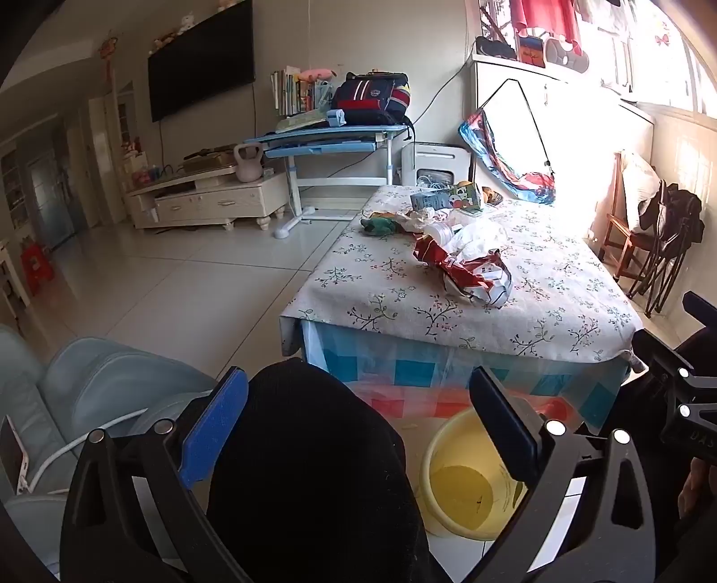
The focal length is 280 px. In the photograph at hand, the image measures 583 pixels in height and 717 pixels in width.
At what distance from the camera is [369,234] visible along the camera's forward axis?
463 mm

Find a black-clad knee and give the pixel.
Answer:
(309, 470)

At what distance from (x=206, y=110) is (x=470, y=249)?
2198 mm

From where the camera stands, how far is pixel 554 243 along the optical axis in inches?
16.78

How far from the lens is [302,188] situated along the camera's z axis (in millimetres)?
1699

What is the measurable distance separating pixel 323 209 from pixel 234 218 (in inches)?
23.78

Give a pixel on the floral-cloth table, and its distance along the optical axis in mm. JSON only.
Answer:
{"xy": [559, 314], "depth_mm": 269}

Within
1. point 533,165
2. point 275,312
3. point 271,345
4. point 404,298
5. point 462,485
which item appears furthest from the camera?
point 533,165

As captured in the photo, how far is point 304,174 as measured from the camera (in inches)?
65.35

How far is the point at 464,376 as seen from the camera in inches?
14.19

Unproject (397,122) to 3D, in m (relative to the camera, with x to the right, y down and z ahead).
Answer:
(0.180, -0.755, 1.059)

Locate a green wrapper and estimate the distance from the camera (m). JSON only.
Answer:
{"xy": [381, 224], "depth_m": 0.444}

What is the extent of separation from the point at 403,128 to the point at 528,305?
1.04 meters

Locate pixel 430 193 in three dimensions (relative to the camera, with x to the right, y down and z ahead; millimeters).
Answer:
(126, -168, 440)

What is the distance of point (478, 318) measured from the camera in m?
0.29

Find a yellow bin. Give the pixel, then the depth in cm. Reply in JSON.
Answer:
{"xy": [466, 480], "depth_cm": 45.0}

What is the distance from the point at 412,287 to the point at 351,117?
1038 millimetres

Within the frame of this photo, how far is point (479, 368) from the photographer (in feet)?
0.33

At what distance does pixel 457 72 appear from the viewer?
1.10m

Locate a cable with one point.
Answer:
(69, 448)

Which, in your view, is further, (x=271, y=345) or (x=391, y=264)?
(x=271, y=345)

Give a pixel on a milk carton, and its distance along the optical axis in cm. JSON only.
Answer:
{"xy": [453, 197], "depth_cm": 40.5}

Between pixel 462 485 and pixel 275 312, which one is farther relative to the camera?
pixel 275 312
